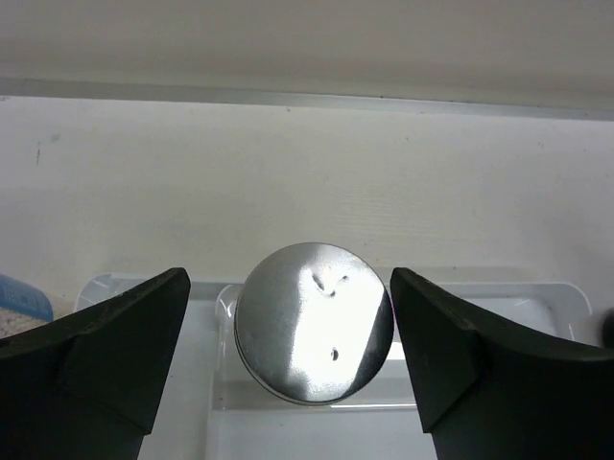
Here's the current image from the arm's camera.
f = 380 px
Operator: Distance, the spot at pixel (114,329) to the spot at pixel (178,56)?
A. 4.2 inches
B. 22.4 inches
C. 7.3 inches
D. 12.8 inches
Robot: D. 12.8 inches
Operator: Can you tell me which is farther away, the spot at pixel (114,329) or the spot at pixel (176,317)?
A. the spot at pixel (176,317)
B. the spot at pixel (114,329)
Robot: A. the spot at pixel (176,317)
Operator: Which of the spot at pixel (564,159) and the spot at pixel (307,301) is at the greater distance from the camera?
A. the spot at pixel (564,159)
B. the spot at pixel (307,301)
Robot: A. the spot at pixel (564,159)
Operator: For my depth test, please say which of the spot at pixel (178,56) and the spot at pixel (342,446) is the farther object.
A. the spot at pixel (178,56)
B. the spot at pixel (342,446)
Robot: A. the spot at pixel (178,56)
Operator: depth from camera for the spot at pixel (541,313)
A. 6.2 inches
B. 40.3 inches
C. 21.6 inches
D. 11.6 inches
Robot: D. 11.6 inches
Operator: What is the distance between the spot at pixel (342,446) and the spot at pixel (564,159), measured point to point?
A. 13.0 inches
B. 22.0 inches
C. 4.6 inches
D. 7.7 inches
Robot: A. 13.0 inches
